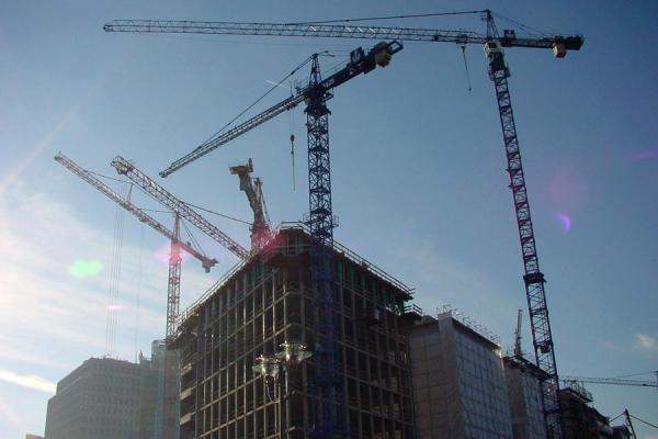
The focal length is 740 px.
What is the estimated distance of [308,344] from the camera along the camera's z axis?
7981cm

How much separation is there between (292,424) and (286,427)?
596 centimetres

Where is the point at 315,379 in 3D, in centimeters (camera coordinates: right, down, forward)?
(-142, 1657, 7688)

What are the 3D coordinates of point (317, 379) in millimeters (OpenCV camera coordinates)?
(-1189, 16480, 76438)

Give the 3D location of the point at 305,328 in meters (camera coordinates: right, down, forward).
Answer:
(-2.54, 11.78, 79.88)

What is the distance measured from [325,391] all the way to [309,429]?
458cm

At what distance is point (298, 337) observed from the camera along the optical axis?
79.4m

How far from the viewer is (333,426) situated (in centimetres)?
7550

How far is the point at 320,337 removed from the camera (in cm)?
7900

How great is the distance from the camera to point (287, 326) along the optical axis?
260 feet

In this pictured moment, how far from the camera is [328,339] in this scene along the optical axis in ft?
259

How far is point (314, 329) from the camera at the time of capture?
79.2 meters

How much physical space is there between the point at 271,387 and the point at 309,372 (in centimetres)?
440

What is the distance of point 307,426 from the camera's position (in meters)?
75.2

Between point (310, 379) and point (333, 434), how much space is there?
20.7 ft

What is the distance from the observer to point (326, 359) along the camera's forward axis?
3095 inches
